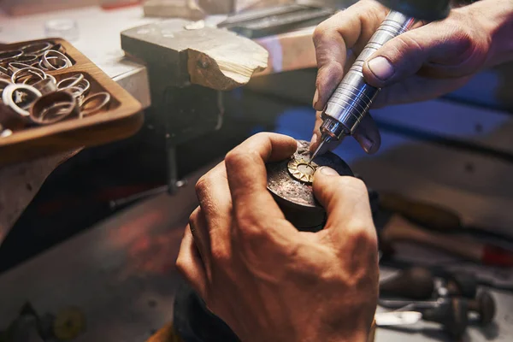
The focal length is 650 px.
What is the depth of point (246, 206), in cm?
32.3
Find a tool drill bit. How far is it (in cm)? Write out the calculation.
Location: (356, 87)
Edge pixels: (312, 159), (399, 12)
Size in pixels = √((399 - 312)² + (159 - 12)²) = 171 px
Real size ≈ 10.0 cm
Depth = focal length · real size / size in pixels = 650 · 10.0 / 171 = 38.0 cm
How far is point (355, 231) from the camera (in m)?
0.317
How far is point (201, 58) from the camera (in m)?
0.423
